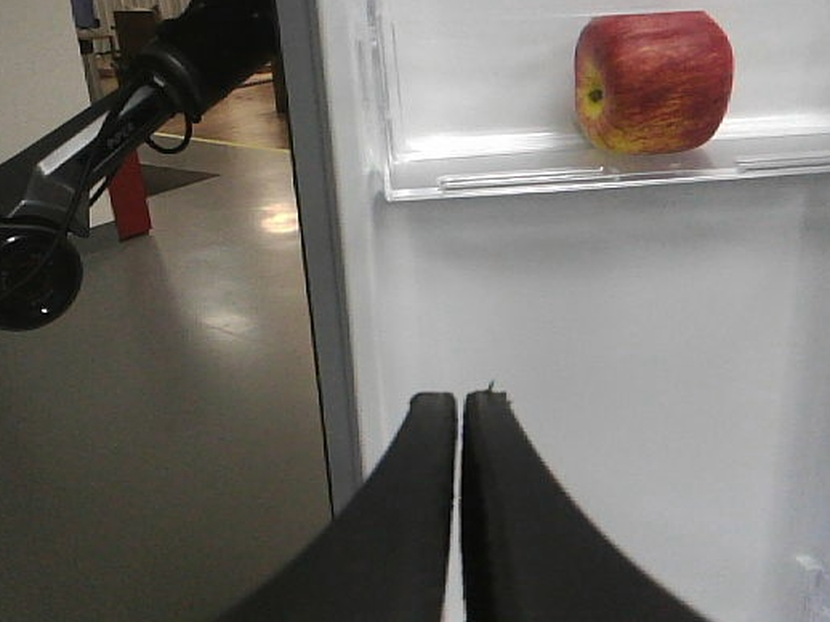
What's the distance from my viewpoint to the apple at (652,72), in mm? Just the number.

367

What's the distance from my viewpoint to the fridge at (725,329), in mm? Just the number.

494

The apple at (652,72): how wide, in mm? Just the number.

73

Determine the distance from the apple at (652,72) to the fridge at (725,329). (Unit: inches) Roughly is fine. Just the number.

8

